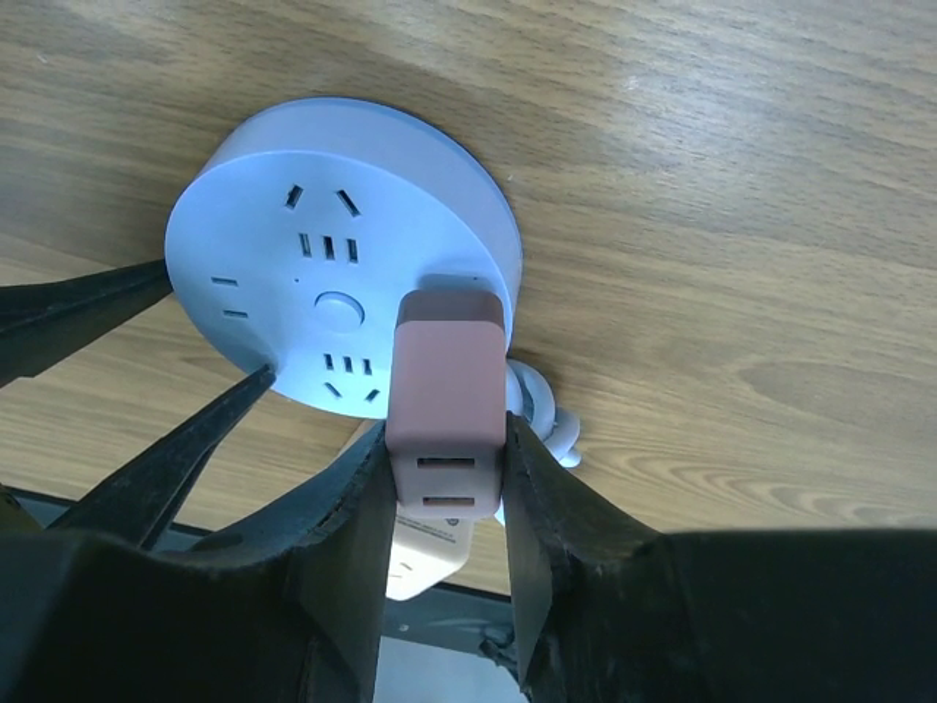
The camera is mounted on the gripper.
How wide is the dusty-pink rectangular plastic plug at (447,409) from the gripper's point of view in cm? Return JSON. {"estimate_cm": 2.5}
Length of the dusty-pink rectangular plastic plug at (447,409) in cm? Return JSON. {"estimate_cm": 5.5}
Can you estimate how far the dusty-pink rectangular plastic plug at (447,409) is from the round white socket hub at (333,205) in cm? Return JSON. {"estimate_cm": 5.8}
